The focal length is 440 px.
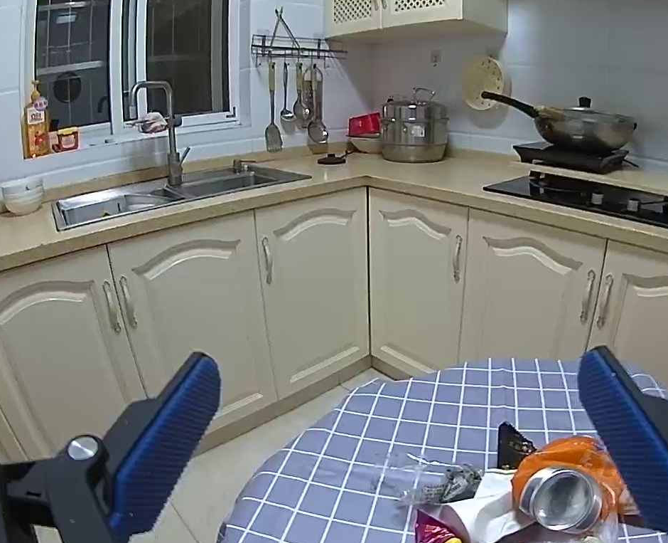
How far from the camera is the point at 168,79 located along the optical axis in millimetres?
1585

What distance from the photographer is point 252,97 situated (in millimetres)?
1742

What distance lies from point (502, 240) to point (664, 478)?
113.3 centimetres

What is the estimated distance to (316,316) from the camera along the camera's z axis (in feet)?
4.903

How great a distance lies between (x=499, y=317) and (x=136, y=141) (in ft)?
4.642

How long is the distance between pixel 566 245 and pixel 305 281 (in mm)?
806

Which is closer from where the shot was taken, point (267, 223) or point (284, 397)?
point (267, 223)

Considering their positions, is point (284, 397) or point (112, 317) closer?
point (112, 317)

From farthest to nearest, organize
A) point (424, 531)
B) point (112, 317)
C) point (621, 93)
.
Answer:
point (621, 93), point (112, 317), point (424, 531)

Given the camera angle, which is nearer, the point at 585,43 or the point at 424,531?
the point at 424,531

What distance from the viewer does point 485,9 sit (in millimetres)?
1321

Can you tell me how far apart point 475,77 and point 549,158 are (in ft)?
2.301

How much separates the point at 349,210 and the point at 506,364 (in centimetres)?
97.0

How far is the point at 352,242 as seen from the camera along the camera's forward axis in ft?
4.924

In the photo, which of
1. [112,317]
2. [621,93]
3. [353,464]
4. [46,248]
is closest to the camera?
[353,464]

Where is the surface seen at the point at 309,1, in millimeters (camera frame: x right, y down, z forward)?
(-149, -1215, 1725)

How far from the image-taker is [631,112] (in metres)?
1.168

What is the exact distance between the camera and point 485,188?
1.207 meters

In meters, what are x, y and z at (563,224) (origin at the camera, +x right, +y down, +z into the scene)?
(0.557, -0.108, 0.957)

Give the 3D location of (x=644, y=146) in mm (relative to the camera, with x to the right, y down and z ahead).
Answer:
(1048, -410, 1171)

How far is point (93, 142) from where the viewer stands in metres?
1.444

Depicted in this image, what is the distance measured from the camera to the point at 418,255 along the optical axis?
1.378 metres

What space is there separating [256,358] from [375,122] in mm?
1131
